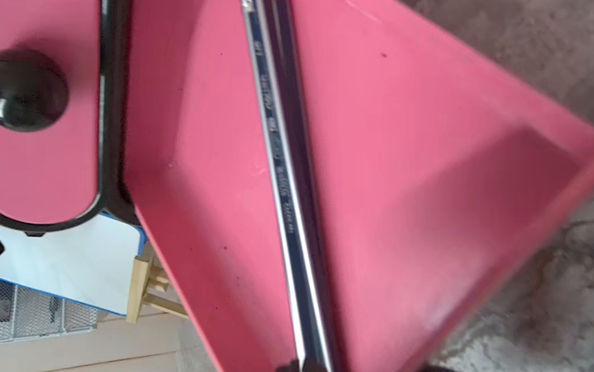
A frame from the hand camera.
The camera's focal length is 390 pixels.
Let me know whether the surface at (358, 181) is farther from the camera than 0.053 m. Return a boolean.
True
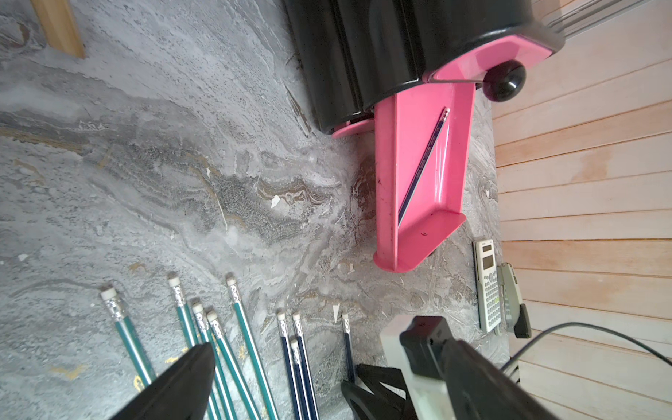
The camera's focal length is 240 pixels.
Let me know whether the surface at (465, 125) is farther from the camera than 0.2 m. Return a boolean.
True
